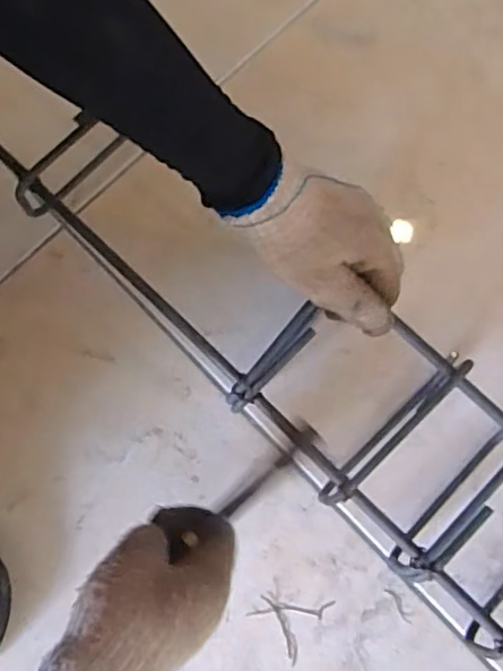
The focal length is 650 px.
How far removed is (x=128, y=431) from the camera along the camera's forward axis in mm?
517

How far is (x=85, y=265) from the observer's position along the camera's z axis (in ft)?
1.747

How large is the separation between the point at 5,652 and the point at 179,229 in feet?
1.159

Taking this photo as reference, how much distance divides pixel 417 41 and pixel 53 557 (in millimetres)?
533

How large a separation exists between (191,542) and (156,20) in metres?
0.303

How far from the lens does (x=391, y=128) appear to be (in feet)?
1.853

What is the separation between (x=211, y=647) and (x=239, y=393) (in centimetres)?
20.3

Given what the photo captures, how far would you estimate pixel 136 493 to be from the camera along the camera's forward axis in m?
0.507

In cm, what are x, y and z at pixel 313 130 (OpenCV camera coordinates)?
(5.2, -17.7, 56.2)

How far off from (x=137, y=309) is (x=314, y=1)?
32.4 cm

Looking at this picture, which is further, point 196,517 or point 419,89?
point 419,89

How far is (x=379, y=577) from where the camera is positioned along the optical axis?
50.4 cm

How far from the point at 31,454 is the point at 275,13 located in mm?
442

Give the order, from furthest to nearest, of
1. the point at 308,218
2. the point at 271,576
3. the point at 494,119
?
1. the point at 494,119
2. the point at 271,576
3. the point at 308,218

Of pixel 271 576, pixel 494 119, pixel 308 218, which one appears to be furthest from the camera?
pixel 494 119

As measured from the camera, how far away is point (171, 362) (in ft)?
1.731

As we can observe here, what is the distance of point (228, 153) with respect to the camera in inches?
15.31

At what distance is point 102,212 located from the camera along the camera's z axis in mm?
535

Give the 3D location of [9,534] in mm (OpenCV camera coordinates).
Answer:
(-188, 154, 498)

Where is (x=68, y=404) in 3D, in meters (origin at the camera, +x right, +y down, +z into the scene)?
(-0.148, 0.055, 0.518)

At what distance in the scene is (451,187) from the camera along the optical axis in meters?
0.556

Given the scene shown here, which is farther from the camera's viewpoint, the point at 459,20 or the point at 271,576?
the point at 459,20

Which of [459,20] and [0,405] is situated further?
[459,20]
